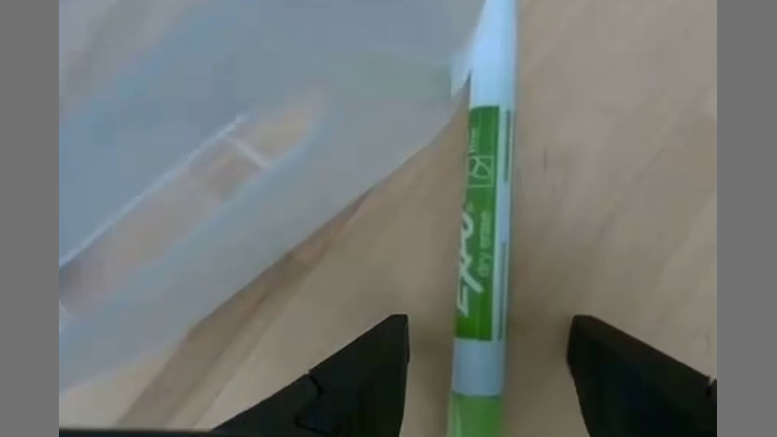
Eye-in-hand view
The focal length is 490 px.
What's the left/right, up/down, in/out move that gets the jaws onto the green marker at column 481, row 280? Right 1 millimetre, then up 13 millimetres, then forward 3 millimetres
